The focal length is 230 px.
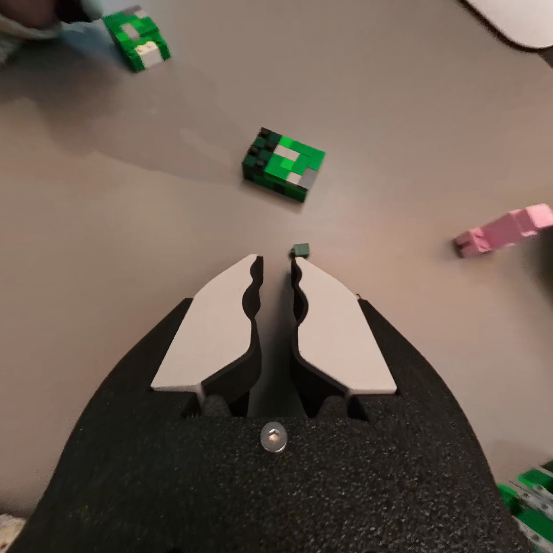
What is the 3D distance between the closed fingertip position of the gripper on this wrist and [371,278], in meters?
0.065

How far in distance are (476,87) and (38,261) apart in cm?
36.3

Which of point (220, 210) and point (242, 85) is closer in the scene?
point (220, 210)

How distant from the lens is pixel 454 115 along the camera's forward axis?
0.192 meters

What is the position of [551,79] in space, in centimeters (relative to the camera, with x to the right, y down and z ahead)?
(24.5, -17.5, 20.6)

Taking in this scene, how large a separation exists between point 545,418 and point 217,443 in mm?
196

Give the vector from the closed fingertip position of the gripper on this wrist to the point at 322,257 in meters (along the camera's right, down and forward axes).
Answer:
(0.031, -0.003, 0.013)

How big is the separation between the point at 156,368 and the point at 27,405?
126 millimetres

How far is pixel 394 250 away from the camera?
0.160m

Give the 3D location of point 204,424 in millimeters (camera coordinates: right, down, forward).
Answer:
(-16, 33, 51)

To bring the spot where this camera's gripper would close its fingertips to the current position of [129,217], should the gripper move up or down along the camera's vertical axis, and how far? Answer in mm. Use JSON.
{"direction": "up", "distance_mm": 31}

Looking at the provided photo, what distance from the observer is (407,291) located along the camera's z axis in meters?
0.152

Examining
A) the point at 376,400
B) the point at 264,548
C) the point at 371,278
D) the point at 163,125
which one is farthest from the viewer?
the point at 163,125

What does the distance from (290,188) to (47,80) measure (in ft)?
0.715

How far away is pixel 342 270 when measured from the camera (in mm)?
155

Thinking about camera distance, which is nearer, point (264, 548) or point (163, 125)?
point (264, 548)

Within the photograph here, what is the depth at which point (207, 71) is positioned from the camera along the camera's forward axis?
7.69 inches

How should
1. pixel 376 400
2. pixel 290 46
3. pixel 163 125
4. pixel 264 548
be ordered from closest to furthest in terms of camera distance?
pixel 264 548 < pixel 376 400 < pixel 163 125 < pixel 290 46

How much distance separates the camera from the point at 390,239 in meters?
0.162

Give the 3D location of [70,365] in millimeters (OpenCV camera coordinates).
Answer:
(-118, 51, 133)

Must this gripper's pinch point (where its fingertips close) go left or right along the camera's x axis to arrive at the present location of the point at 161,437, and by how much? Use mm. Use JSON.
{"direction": "left", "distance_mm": 24}

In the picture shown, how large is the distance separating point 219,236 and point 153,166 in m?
0.074

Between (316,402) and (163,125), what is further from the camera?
(163,125)

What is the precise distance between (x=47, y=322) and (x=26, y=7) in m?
0.222

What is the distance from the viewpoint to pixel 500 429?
0.133 meters

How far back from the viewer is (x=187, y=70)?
7.66 inches

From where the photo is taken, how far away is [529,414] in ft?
0.444
